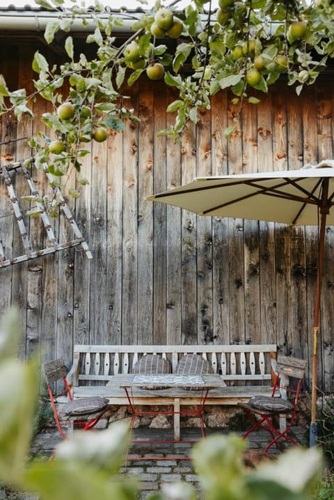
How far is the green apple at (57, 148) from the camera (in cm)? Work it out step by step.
Opposite edges: (48, 147), (64, 147)
Actual span ≈ 5.1 cm
Span in pixels = 64 − 48 = 16 px
Focal length ≈ 430 px
Distance from the camera = focal length × actual span ÷ span in pixels = 430 × 5.1 ÷ 16 = 137.1 cm
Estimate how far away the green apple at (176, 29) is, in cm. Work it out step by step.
Opposite edges: (180, 20), (170, 38)
Actual span ≈ 6.2 cm
Span in pixels = √((180 − 170)² + (38 − 20)²) = 21 px
Distance from the camera = focal length × actual span ÷ span in pixels = 430 × 6.2 ÷ 21 = 127.0 cm
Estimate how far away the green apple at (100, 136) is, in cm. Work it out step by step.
Opposite edges: (92, 135), (107, 135)
Actual span ≈ 4.9 cm
Span in pixels = 107 − 92 = 15 px
Distance from the camera = focal length × actual span ÷ span in pixels = 430 × 4.9 ÷ 15 = 140.5 cm
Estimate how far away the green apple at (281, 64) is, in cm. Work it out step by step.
Opposite edges: (281, 54), (281, 72)
Actual span ≈ 6.0 cm
Span in pixels = 72 − 54 = 18 px
Distance from the camera = focal length × actual span ÷ span in pixels = 430 × 6.0 ÷ 18 = 143.3 cm
